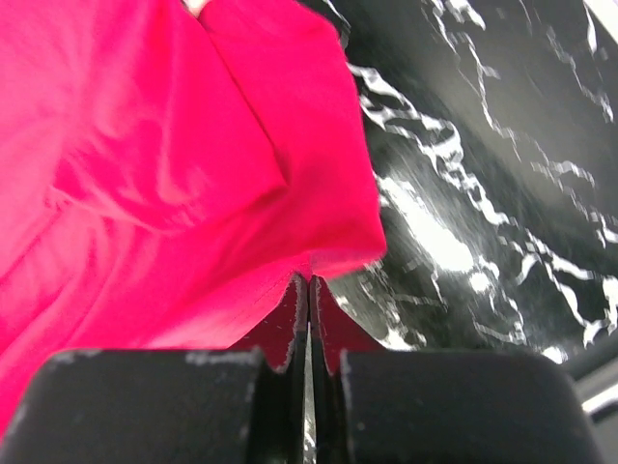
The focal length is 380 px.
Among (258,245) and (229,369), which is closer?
(229,369)

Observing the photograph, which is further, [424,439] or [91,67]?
[91,67]

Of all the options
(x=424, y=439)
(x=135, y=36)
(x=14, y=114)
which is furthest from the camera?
(x=14, y=114)

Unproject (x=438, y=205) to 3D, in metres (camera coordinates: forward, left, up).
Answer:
(0.271, -0.090, 0.022)

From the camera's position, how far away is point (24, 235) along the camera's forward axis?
12.21 inches

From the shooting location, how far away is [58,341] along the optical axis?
1.087 feet

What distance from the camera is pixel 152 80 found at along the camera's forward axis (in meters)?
0.256

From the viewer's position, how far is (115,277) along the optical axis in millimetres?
307

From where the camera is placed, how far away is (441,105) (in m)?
0.252

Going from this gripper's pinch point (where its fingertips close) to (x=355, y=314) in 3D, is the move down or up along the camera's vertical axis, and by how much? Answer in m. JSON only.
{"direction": "down", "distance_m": 0.044}

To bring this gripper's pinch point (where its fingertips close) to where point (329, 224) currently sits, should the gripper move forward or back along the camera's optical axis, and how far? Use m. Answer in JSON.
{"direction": "forward", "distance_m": 0.124}

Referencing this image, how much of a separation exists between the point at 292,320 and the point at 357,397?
0.067 metres

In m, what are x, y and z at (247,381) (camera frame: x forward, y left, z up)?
(0.035, 0.006, -0.013)

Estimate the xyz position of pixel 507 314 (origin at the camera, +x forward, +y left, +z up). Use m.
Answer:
(0.288, -0.149, -0.060)

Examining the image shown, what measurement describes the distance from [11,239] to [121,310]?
11.0 centimetres

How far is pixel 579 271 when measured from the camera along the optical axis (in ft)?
0.891

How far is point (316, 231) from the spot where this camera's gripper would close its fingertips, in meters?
0.128

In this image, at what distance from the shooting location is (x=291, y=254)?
28.2 cm

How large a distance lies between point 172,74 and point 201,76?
0.062ft

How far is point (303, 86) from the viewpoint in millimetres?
251

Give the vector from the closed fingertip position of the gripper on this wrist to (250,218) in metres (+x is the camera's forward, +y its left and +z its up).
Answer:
(0.130, 0.044, 0.032)

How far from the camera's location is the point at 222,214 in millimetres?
276

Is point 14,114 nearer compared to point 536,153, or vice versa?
point 536,153

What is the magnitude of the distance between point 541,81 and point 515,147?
4.3 centimetres

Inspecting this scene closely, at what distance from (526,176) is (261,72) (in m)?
0.194

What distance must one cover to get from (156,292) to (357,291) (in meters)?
0.161

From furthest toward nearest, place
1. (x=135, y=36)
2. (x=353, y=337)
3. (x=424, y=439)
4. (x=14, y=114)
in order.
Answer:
1. (x=14, y=114)
2. (x=135, y=36)
3. (x=353, y=337)
4. (x=424, y=439)
